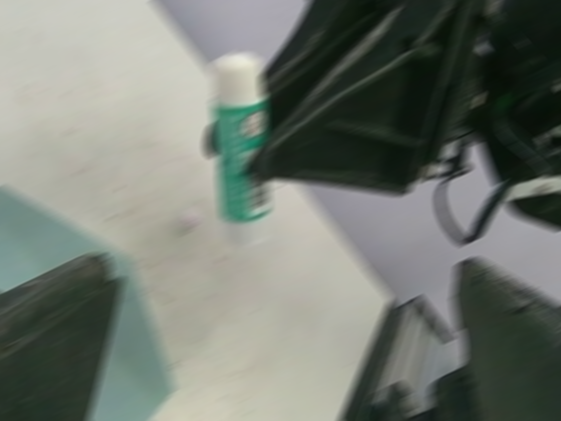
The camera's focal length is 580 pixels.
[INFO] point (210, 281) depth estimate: 60cm.
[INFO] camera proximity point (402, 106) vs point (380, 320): Point (402, 106).
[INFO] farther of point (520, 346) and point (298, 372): Point (298, 372).
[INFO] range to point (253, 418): 54cm.
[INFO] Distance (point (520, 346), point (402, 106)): 16cm.
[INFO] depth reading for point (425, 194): 86cm.
